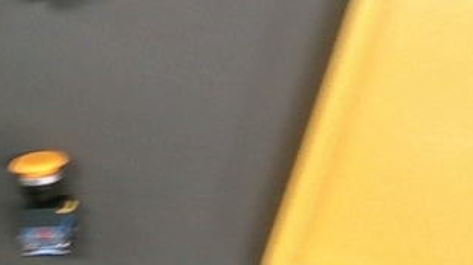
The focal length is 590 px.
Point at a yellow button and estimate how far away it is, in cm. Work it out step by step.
Position in the image: (40, 163)
Endpoints: (8, 168), (68, 160)
Span in the image = sqrt((68 - 8)^2 + (168 - 160)^2) = 61 px
Real span ≈ 4.6 cm
Depth = focal length * real span / span in the image = 590 * 4.6 / 61 = 44.5 cm
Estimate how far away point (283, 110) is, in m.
0.46
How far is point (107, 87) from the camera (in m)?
0.46
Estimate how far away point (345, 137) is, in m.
0.46
